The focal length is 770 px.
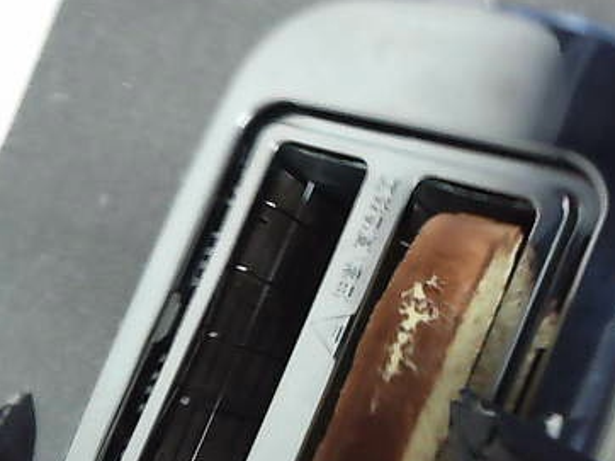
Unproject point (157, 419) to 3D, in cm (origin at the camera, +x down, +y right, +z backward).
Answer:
(6.6, -5.2, -26.3)

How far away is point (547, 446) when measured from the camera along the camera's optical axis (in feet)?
0.357

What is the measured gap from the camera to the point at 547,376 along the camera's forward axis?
0.670ft

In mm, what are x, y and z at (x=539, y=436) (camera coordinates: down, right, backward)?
(29, 33, -113)

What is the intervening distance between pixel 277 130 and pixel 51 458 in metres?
0.334

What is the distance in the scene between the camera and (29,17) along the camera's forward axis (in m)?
0.616

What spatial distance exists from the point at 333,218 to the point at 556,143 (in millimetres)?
91

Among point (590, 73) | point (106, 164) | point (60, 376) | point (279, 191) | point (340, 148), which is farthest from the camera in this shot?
point (106, 164)

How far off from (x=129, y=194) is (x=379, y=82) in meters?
0.314

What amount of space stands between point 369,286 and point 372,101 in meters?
0.061

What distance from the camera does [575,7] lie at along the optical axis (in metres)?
0.433

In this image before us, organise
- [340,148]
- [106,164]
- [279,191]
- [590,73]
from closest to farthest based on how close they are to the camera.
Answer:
[590,73]
[340,148]
[279,191]
[106,164]

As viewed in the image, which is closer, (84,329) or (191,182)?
(191,182)

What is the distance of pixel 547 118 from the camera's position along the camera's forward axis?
0.744ft

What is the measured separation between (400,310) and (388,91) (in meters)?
0.108

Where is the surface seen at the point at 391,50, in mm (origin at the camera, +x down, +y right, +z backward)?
(-59, 27, -258)

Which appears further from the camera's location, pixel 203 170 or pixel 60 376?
pixel 60 376

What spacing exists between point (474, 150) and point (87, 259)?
1.194 ft

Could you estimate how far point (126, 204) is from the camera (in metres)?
0.531

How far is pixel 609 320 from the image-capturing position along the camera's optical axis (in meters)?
0.204

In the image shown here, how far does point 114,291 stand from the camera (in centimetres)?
51.4

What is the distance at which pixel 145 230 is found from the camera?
517 millimetres

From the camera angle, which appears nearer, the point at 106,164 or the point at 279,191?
the point at 279,191
